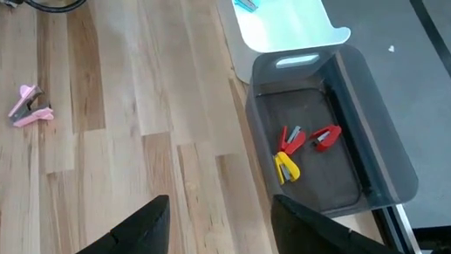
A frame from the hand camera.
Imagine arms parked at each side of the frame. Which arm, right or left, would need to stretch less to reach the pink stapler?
Left.
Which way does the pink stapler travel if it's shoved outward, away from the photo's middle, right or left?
Left.
